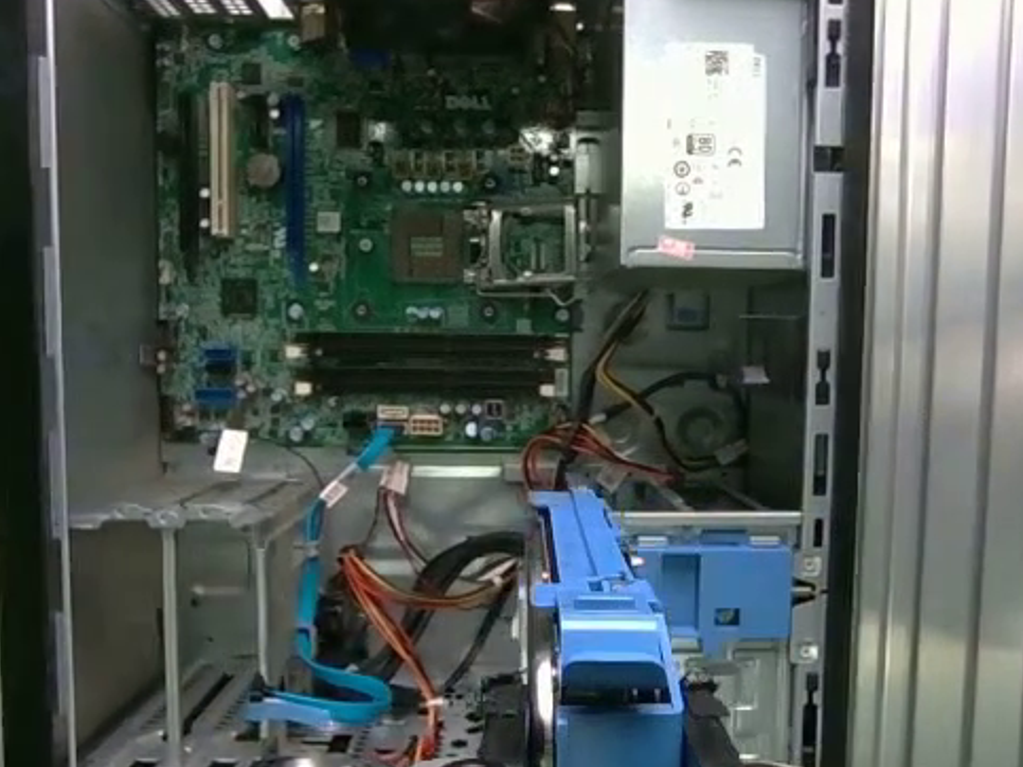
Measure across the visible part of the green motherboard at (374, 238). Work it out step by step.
Physical size ~ 23.9 cm
Edges: (159, 238), (570, 238)
Size in the image = 570 - 159 = 411 px
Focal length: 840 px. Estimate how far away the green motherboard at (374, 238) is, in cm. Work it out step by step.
Distance = focal length * physical size / size in the image = 840 * 23.9 / 411 = 48.8 cm
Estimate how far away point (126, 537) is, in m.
0.443
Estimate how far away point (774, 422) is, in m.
0.418
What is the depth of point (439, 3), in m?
0.374
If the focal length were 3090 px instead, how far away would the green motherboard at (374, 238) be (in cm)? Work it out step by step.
Distance = focal length * physical size / size in the image = 3090 * 23.9 / 411 = 179.7 cm
